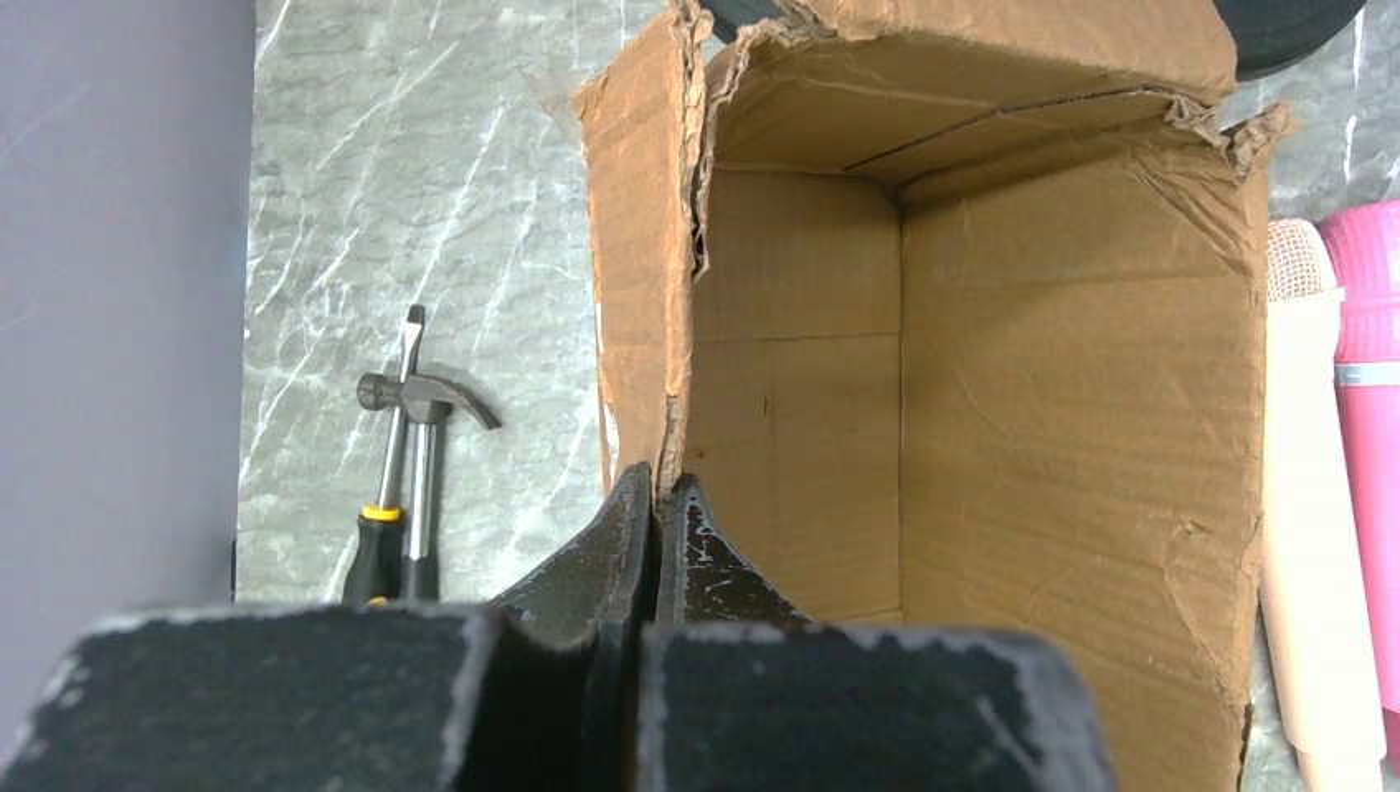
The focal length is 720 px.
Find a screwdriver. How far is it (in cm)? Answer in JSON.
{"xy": [377, 568], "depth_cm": 33.7}
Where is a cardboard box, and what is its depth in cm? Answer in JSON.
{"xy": [945, 378], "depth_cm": 27.3}
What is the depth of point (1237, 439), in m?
0.183
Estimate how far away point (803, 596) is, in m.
0.286
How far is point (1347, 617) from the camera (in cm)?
27.8
